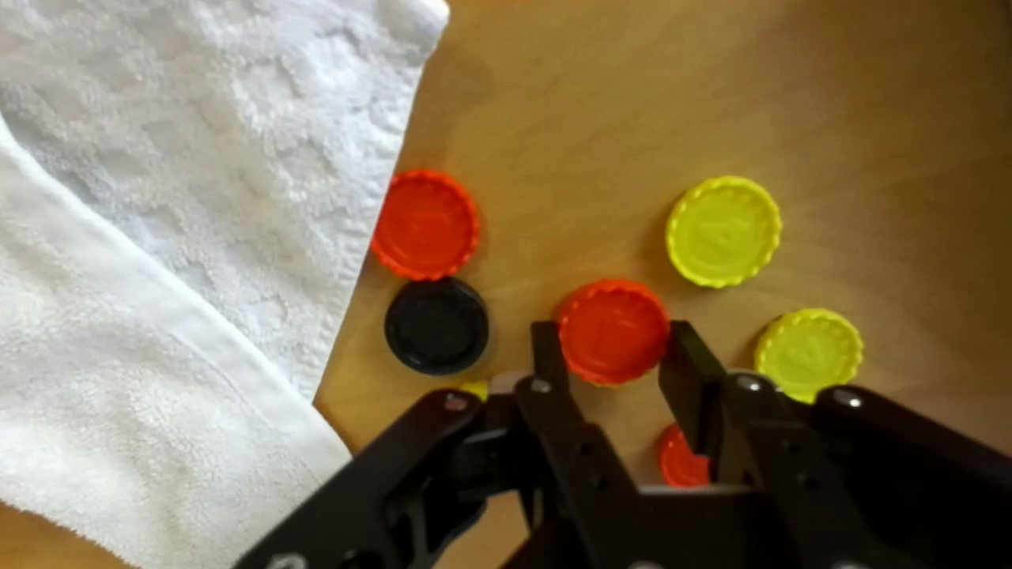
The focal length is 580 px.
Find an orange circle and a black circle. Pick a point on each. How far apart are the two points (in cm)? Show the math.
Orange circle: pixel (423, 243), depth ~ 16.6 cm
Black circle: pixel (437, 317), depth ~ 17.4 cm
Gap in the image plane ~ 2.2 cm
Depth gap = 17.4 - 16.6 = 0.8 cm
Total distance = sqrt(gap in the image plane**2 + depth gap**2) = sqrt(2.2**2 + 0.8**2) = 2.3 cm
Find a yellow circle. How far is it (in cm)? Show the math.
Pixel: (725, 226)
Edge pixels: (673, 263), (772, 201)
Span in pixels = sqrt((772 - 673)**2 + (263 - 201)**2) = 117 px
Real span ~ 3.1 cm
Depth = focal length * real span / span in pixels = 580 * 3.1 / 117 = 15.4 cm
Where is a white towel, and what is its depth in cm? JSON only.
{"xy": [209, 113], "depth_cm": 13.5}
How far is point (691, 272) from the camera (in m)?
0.169
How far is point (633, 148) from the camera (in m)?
0.159
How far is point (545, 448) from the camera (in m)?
0.097
